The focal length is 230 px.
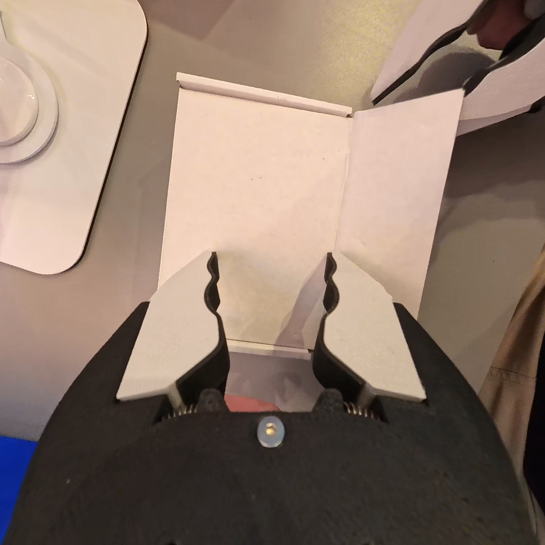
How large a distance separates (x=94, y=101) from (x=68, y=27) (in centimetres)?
5.4

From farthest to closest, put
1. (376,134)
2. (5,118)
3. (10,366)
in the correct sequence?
(10,366) > (5,118) > (376,134)

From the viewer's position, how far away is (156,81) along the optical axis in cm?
18.0

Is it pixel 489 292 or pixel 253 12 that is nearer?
pixel 253 12

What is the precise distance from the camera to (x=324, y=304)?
0.354ft

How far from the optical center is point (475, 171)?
0.640 feet

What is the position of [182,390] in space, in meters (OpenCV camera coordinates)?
(-0.025, 0.032, 0.063)

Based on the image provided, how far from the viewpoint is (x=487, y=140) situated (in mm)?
193

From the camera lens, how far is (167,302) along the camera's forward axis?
8.9 cm

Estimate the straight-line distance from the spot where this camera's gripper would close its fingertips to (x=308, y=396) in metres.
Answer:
0.14

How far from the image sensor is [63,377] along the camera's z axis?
194 millimetres

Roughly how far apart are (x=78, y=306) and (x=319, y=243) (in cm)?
20.2

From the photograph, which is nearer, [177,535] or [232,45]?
[177,535]

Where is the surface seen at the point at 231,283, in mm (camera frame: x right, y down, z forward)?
(-25, 7, 142)

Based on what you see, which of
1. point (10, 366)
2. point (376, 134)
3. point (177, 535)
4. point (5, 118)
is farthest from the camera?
point (10, 366)

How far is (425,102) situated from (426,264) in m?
0.08

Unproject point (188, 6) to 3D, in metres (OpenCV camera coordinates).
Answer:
(-0.064, -0.205, 0.176)

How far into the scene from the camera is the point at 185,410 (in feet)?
0.22

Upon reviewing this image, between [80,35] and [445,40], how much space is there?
0.803ft

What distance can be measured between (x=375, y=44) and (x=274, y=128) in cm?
13.6

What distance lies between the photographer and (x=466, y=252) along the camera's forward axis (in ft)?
0.66

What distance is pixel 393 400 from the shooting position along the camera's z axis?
5.8cm

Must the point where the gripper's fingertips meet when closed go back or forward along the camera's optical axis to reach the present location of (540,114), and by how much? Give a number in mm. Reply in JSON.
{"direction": "forward", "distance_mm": 50}

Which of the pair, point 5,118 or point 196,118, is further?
point 5,118

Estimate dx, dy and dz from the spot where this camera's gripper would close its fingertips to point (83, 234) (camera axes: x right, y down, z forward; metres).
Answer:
(-0.152, -0.020, 0.041)

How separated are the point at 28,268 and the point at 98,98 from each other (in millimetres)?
145

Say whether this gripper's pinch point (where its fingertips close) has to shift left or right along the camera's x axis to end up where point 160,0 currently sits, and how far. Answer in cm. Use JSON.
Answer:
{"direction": "left", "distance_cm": 8.6}
